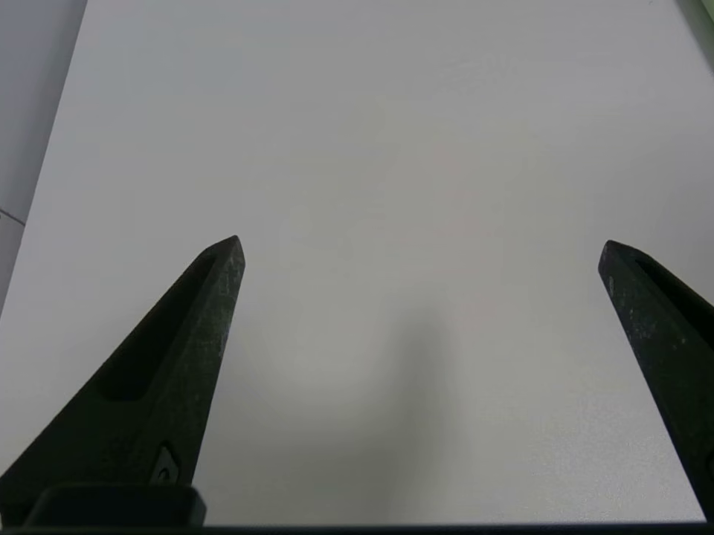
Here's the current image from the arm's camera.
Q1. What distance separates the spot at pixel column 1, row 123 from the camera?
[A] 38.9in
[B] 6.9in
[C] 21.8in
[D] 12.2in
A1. [D] 12.2in

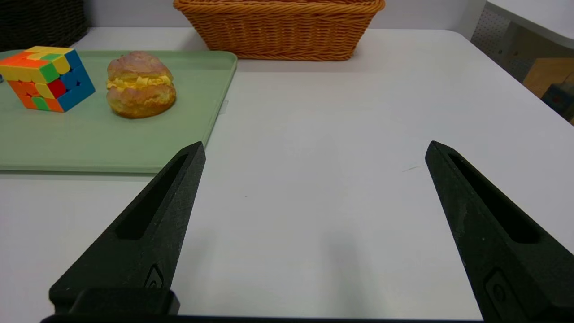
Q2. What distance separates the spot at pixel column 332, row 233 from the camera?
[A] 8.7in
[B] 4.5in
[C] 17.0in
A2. [A] 8.7in

